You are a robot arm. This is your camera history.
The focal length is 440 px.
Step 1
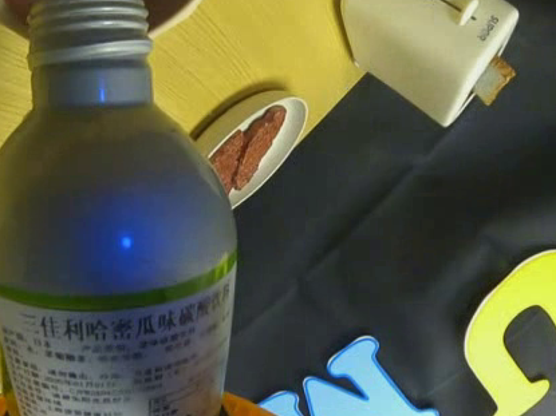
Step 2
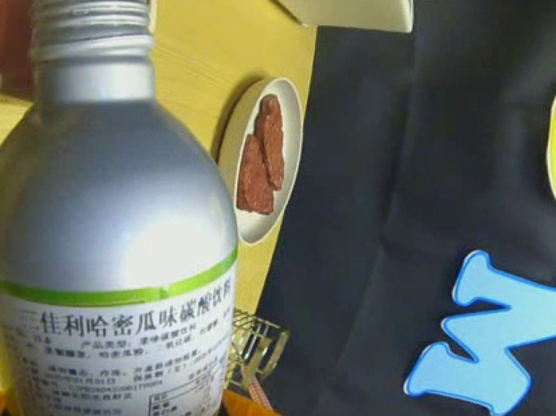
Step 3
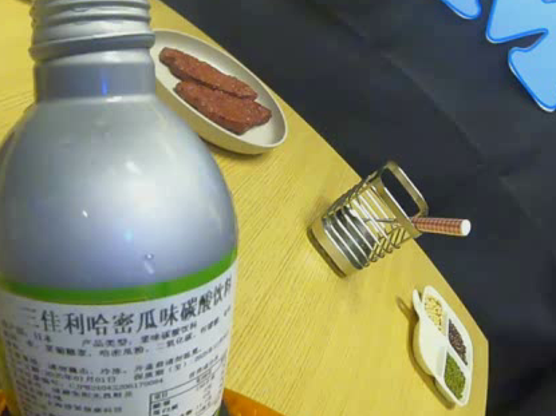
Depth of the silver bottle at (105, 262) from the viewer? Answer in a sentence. Its depth is about 7.1 cm.
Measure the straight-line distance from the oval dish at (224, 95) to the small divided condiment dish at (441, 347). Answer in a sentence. I'd say 39.7 cm.
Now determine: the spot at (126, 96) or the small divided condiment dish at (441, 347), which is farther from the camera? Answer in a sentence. The more distant is the small divided condiment dish at (441, 347).
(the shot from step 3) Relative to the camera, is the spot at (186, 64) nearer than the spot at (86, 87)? No.
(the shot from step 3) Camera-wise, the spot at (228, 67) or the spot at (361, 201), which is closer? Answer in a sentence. The spot at (361, 201) sits closer.
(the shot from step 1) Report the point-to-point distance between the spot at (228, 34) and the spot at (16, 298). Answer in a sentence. It comes to 33.3 cm.
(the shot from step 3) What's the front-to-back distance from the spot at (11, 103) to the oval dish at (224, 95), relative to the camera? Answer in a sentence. It's 17.1 cm deeper.
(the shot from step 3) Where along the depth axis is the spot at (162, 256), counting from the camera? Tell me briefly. Maybe 7.7 cm.
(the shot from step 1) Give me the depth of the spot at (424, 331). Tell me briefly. Roughly 69.4 cm from the viewpoint.
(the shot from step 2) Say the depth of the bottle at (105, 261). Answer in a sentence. The camera is 7.0 cm from the bottle at (105, 261).
